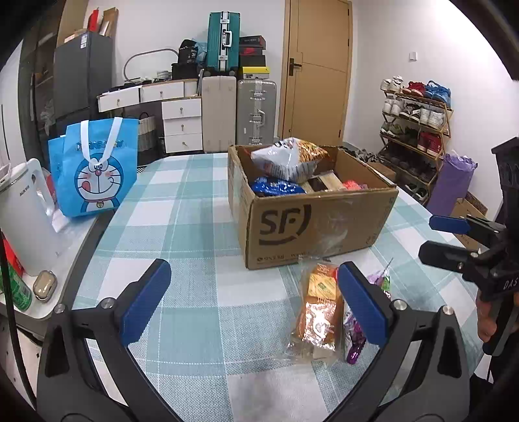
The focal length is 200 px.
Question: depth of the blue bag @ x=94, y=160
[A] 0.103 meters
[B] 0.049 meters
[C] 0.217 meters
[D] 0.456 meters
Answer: [D] 0.456 meters

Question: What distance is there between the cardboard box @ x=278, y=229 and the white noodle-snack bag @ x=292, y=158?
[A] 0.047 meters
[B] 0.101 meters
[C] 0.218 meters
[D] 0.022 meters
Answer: [B] 0.101 meters

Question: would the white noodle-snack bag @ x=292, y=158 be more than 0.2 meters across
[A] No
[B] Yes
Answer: [A] No

